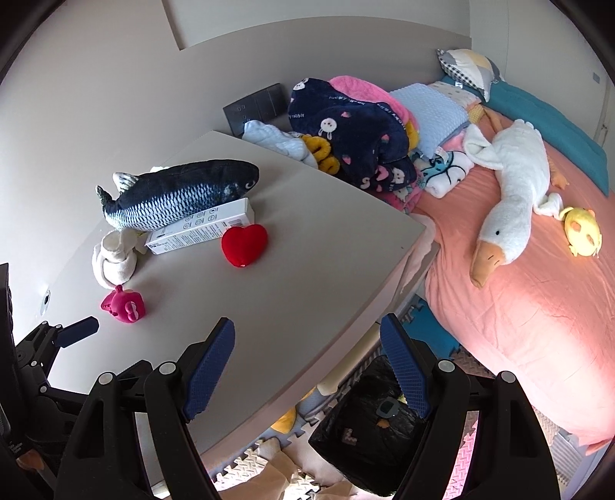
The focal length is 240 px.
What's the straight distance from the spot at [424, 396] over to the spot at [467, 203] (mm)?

683 mm

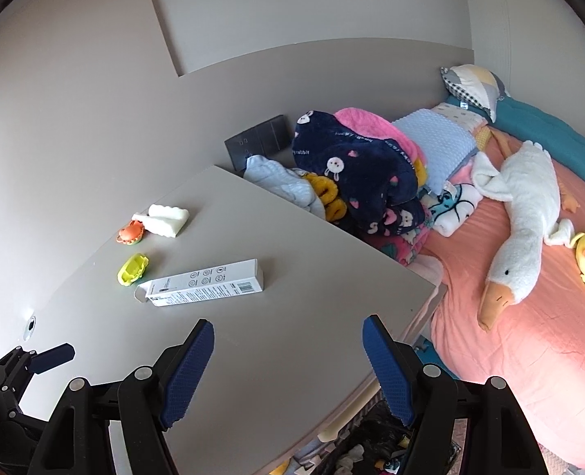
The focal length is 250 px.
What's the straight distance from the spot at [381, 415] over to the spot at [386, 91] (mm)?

1105 mm

